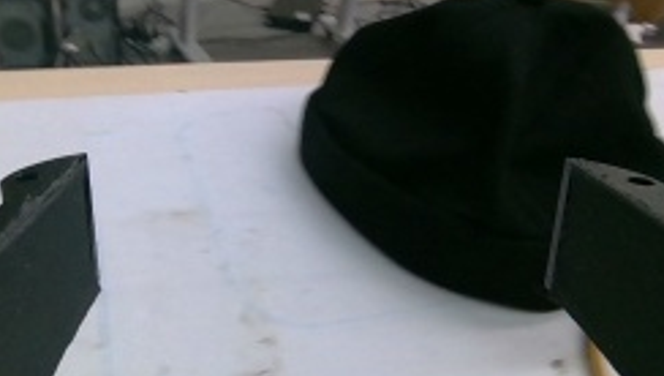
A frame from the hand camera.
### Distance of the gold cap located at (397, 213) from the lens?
Not in the image.

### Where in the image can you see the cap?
(488, 134)

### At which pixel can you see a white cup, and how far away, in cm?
No white cup in view.

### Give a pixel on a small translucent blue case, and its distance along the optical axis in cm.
Not in the image.

